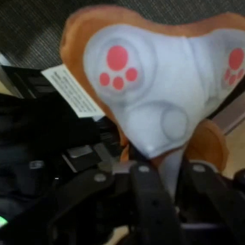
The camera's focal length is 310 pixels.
**Question:** Which one's further back, the spot at pixel <32, 161> or the toy at <161, 78>? Use a full sentence.
**Answer:** Checking the spot at pixel <32, 161> against the toy at <161, 78>, the farther from the camera turns out to be the spot at pixel <32, 161>.

**Question:** Quick one: depth of the spot at pixel <188, 189>? No need to be exact. Use a full sentence.
**Answer:** The range from the camera to the spot at pixel <188, 189> is 134 millimeters.

**Question:** The spot at pixel <157, 97> is how far from the camera? No need to be exact. Use a full sentence.
**Answer:** The z-distance from the camera to the spot at pixel <157, 97> is 131 millimeters.

